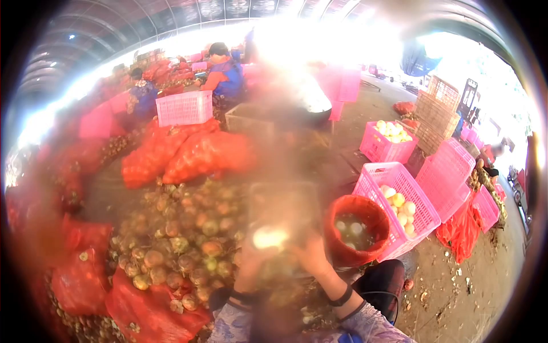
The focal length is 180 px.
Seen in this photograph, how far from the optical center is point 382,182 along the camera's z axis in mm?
1020

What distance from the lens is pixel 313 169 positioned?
1.525 m

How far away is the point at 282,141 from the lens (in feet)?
4.714

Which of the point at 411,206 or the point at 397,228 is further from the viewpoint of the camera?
the point at 411,206

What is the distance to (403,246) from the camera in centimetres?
60.7

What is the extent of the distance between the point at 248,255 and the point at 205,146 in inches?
39.60

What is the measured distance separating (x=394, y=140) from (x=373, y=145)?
0.667 feet

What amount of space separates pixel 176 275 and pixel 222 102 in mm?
1755

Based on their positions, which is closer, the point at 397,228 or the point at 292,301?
the point at 397,228

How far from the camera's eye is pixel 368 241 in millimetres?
731

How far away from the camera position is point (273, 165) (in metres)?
1.393

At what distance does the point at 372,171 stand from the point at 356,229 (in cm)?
36.8

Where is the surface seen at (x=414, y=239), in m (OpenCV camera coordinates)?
(0.646, 0.290, 0.552)

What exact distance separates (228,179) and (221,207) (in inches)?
13.83

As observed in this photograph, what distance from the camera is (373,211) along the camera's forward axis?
2.427 feet

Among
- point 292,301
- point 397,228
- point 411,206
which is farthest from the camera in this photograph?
point 411,206

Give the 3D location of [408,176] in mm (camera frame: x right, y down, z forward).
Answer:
(861, 8, 854)

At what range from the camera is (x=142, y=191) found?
1.209 metres

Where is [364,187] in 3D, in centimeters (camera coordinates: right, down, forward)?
(53.0, 7.2, 90.1)

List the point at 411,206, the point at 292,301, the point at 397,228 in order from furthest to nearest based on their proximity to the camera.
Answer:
the point at 411,206 → the point at 292,301 → the point at 397,228

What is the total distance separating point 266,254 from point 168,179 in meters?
1.127

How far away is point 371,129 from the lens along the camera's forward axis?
127.2cm
